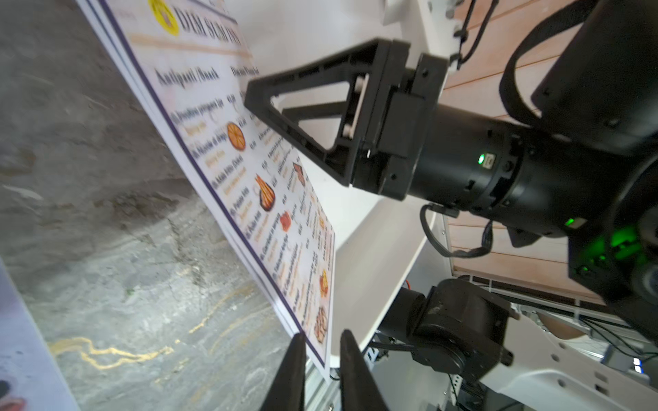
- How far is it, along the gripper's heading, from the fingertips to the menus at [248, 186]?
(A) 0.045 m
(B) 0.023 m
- A
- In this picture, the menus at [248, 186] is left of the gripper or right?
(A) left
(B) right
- A
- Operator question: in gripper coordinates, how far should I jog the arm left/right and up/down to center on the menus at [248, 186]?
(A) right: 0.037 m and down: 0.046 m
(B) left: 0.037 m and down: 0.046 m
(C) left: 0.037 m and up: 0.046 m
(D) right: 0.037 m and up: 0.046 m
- C
